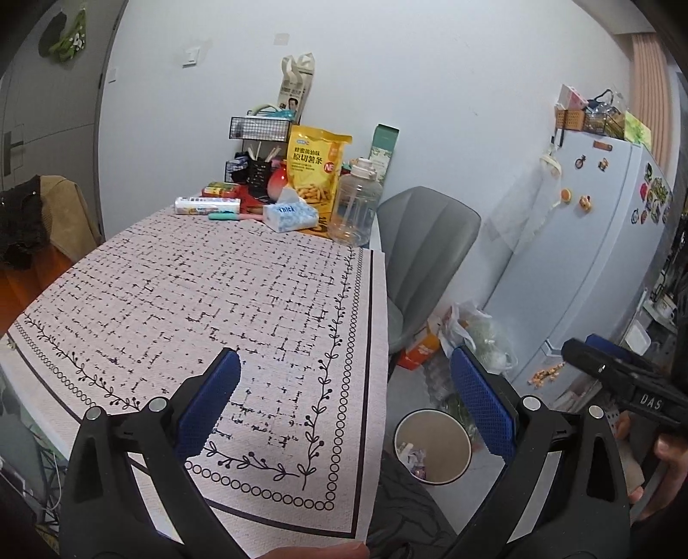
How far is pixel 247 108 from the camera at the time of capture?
960mm

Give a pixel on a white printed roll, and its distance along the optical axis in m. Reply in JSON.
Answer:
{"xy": [207, 205], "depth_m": 0.659}

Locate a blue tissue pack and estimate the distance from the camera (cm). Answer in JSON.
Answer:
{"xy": [289, 216], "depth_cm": 67.4}

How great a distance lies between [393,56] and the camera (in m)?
0.791

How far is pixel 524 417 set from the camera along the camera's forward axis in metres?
0.061

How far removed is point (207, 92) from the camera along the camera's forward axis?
914mm

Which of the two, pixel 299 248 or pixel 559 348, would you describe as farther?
pixel 559 348

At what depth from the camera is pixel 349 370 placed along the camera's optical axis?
362mm

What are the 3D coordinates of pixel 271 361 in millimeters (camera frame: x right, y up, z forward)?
(-100, -118, 342)

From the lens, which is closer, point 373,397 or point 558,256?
point 373,397

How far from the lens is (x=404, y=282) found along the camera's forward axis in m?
1.027

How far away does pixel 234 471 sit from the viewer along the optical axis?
200 mm

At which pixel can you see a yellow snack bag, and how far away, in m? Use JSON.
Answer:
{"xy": [316, 173], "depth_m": 0.805}

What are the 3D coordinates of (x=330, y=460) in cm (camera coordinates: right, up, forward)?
(-1.5, -20.4, 24.1)

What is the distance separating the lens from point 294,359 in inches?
13.99

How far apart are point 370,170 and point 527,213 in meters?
0.900

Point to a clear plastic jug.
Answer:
(355, 201)

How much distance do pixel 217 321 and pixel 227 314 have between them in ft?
0.073

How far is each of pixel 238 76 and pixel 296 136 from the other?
579 mm

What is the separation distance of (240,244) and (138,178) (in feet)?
4.040

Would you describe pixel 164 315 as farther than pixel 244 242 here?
No
